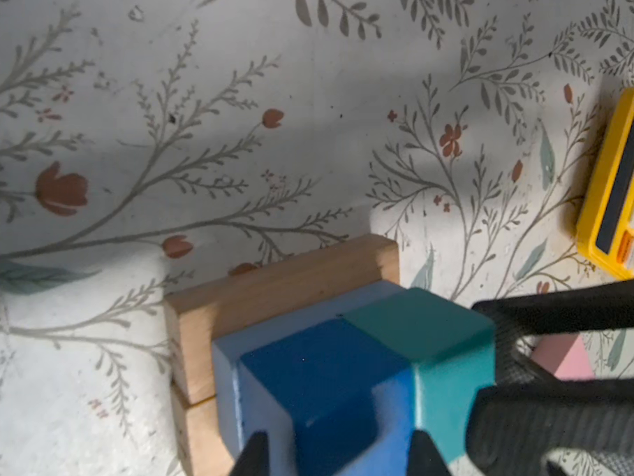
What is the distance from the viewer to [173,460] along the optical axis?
14.8cm

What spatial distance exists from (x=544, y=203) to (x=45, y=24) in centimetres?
21.5

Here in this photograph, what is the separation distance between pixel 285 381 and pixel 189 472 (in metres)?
0.054

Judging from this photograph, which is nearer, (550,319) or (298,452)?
(298,452)

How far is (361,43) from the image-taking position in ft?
0.498

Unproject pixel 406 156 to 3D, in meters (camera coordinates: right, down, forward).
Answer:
(0.034, -0.029, 0.173)

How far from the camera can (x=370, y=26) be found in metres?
0.152

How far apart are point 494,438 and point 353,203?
0.087 m

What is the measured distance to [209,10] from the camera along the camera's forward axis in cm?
12.4

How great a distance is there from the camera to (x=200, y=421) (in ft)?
0.436

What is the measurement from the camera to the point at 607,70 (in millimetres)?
238

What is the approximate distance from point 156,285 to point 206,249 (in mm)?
16

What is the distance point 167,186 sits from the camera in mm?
129

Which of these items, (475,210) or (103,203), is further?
(475,210)

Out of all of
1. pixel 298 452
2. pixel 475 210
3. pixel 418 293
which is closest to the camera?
pixel 298 452

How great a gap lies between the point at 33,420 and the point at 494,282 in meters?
0.181

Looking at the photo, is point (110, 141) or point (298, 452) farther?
point (110, 141)

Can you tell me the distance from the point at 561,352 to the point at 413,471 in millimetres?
185

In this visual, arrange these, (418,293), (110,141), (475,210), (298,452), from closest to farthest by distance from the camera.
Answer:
(298,452), (110,141), (418,293), (475,210)

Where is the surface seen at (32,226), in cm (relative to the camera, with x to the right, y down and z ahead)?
(-6.7, -0.3, 11.4)

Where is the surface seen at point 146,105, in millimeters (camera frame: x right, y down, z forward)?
(-44, -32, 121)

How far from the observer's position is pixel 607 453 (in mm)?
87

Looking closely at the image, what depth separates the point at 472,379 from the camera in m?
0.119
